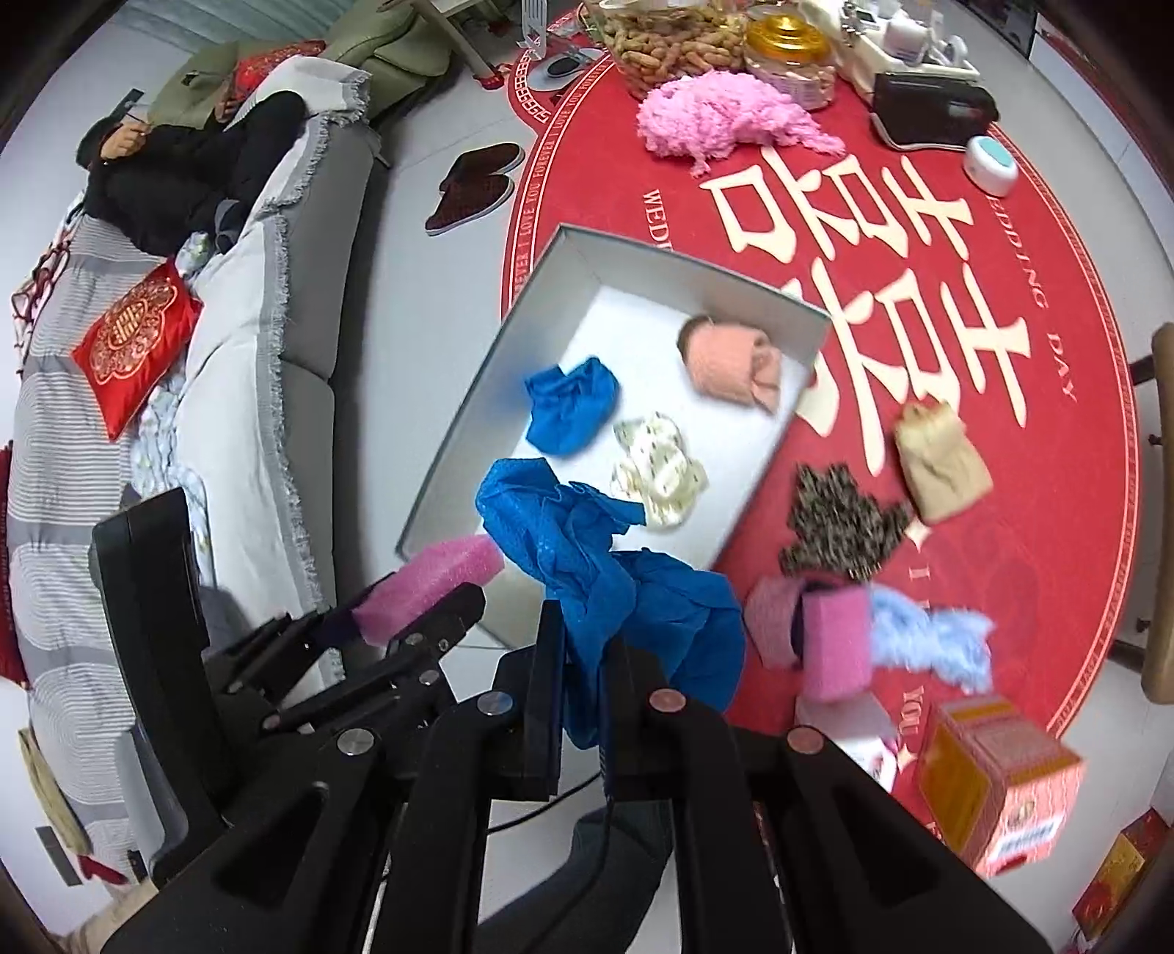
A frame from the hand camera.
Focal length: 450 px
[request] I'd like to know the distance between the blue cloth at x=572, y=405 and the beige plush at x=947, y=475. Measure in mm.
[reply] Roughly 285 mm in a straight line.
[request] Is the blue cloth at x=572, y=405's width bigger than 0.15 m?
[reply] no
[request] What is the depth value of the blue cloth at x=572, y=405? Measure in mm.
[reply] Estimated at 340 mm.
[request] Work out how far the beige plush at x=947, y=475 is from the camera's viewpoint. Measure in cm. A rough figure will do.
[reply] Approximately 23 cm.
